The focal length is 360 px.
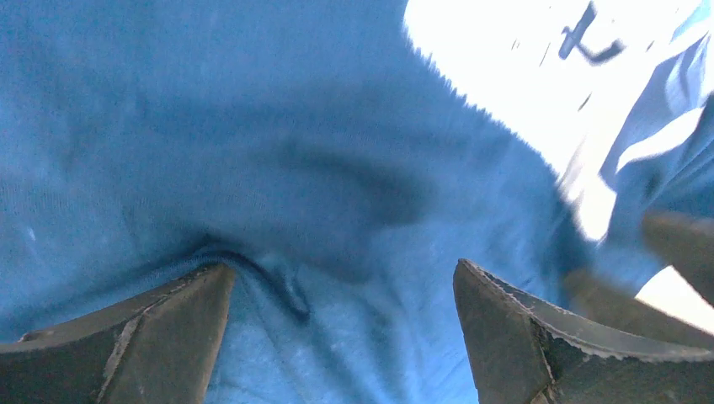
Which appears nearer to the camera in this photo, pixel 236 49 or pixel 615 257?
pixel 236 49

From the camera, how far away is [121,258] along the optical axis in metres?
0.13

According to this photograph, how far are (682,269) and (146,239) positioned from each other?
10.57 inches

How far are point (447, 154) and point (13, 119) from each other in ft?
0.48

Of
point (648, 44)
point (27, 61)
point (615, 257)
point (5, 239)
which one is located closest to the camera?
point (27, 61)

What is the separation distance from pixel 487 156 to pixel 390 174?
48 mm

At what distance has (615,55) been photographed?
0.16m

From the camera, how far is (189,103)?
11.6 centimetres

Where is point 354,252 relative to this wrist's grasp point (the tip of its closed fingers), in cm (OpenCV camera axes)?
(0.4, -0.3, 1.6)

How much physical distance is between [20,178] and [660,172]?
0.30m

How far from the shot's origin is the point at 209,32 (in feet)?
0.35

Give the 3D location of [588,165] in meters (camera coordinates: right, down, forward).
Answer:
(0.119, -0.021, 0.189)

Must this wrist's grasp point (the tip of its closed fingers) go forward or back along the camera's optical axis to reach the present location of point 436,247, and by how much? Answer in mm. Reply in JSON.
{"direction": "forward", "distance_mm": 34}

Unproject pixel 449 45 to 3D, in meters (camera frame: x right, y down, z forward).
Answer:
(0.032, -0.059, 0.133)

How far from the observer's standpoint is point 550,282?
0.741 feet

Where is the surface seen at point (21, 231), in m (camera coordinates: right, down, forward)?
(-0.113, 0.009, 0.118)

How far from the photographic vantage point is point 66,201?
0.12 meters

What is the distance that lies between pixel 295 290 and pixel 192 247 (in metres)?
0.05

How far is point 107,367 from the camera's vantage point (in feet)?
0.24

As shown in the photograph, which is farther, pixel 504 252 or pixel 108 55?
pixel 504 252

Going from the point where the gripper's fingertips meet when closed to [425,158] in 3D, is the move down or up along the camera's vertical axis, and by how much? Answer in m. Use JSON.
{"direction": "up", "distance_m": 0.044}

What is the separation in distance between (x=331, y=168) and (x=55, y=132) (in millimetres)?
88

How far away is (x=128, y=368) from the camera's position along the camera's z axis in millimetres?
79

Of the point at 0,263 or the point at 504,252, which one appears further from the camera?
the point at 504,252

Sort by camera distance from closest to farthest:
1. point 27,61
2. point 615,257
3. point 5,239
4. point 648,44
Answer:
point 27,61 < point 5,239 < point 648,44 < point 615,257

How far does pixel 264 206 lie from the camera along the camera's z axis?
0.455 ft

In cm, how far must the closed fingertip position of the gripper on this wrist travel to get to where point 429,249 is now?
5.3
